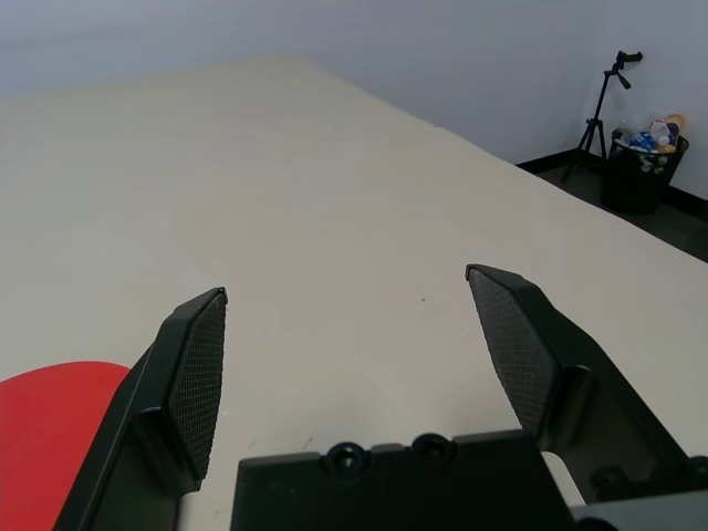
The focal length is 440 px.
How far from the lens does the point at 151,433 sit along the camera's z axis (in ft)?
0.265

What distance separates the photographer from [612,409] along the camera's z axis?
76 millimetres

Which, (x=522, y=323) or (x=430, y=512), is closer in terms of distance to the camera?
(x=430, y=512)

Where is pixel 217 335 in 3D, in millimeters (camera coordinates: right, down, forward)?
(-35, 19, 118)

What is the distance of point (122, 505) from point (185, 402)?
0.073ft

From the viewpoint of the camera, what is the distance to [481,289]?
0.400ft

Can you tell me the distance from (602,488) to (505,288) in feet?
0.162

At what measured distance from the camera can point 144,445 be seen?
8.0 cm

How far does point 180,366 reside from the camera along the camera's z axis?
0.298ft

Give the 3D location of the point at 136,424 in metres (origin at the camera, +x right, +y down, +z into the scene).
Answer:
(-0.038, 0.029, 0.078)

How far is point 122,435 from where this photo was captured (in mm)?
75

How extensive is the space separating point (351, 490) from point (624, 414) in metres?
0.049

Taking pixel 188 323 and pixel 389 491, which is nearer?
pixel 389 491

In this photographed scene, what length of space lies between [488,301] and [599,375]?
1.62 inches

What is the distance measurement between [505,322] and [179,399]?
77 millimetres

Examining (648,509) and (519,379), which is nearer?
(648,509)

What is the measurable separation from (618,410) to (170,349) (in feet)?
0.288

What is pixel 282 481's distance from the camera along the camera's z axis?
0.062m

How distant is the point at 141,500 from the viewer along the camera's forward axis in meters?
0.077

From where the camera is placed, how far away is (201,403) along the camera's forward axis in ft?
0.328

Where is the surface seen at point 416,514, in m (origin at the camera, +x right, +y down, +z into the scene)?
(0.009, 0.033, 0.057)
